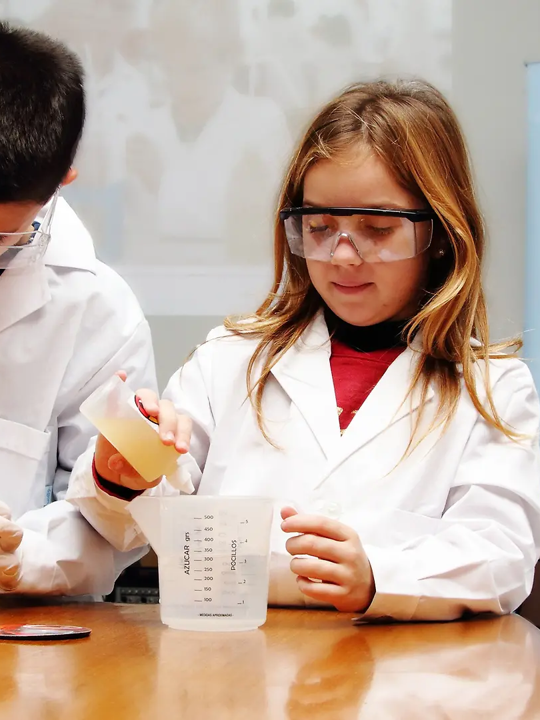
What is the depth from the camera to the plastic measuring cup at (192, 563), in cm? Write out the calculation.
Edges: (127, 508), (273, 508)
Actual size parallel to the image plane ≈ 15.2 cm
Size in the image = 273 - 127 = 146 px
Focal length ≈ 1090 px
Distance = focal length × actual size / size in the image = 1090 × 15.2 / 146 = 113.5 cm
